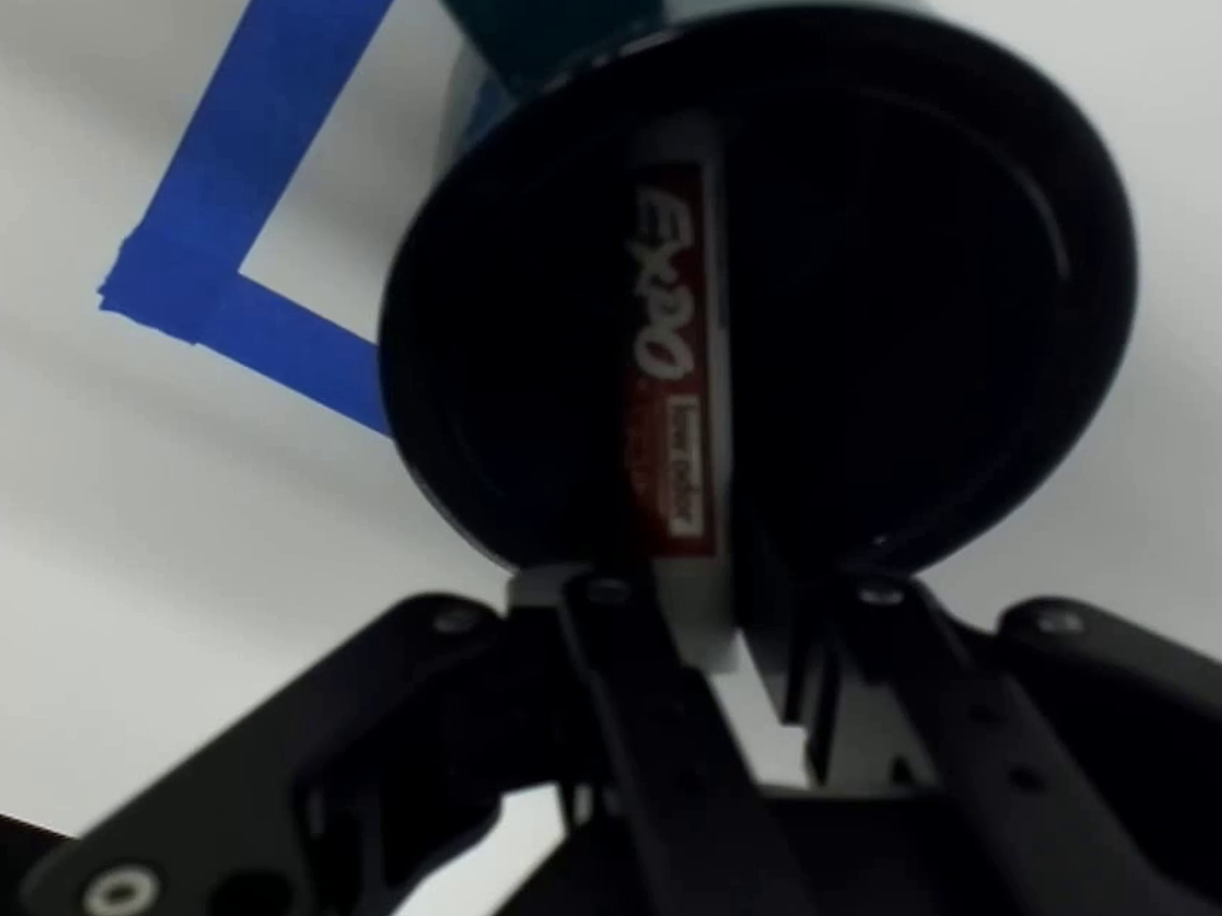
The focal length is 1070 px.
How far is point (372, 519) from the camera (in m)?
0.295
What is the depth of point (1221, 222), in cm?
23.3
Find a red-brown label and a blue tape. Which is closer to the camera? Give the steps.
Red-brown label: pixel (670, 398), depth: about 16.4 cm
Blue tape: pixel (178, 289), depth: about 25.0 cm
Comparison: 16.4 < 25.0
Closer to the camera: red-brown label
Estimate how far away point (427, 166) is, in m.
0.230
